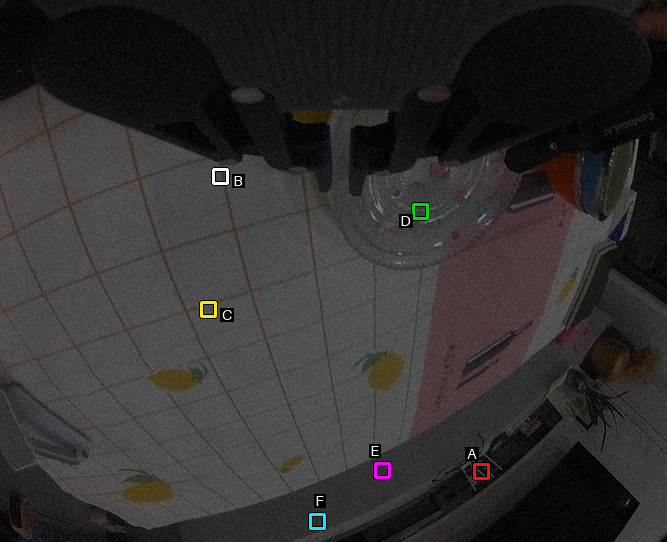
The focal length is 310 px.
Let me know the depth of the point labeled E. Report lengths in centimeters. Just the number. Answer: 127.8
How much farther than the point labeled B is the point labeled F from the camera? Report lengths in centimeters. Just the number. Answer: 90.3
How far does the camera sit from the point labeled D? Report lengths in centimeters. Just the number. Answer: 19.9
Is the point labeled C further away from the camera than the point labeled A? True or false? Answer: false
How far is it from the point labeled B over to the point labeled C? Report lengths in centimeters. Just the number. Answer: 9.5
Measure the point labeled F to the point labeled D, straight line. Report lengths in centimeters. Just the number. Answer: 145.0
